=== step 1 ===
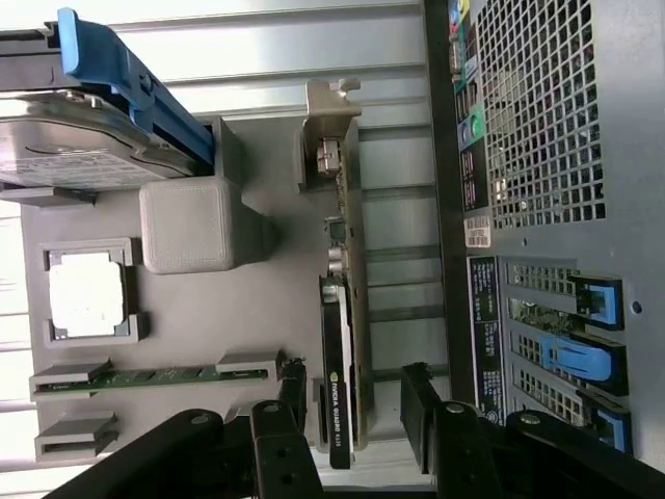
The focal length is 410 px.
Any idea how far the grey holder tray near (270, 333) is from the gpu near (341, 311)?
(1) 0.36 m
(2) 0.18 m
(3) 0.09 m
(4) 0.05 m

(3) 0.09 m

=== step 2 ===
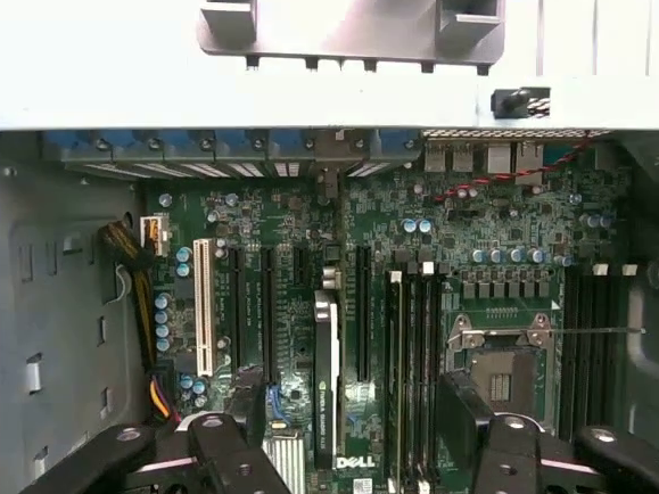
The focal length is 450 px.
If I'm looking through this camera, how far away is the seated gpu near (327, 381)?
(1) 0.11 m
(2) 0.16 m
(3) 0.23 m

(3) 0.23 m

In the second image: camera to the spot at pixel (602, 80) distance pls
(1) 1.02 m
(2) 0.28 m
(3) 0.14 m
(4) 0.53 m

(3) 0.14 m

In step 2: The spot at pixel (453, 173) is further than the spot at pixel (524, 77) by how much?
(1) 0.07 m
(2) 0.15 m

(2) 0.15 m

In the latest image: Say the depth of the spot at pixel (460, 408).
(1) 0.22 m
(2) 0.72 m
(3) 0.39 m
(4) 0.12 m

(4) 0.12 m

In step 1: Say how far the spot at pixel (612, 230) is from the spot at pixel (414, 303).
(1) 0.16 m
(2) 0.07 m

(1) 0.16 m

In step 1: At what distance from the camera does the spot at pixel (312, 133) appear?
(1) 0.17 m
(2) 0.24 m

(1) 0.17 m

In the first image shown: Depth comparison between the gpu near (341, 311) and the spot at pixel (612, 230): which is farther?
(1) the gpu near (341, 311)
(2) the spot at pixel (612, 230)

(1) the gpu near (341, 311)

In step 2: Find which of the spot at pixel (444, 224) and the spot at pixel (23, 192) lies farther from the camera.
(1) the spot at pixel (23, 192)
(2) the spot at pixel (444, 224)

(2) the spot at pixel (444, 224)

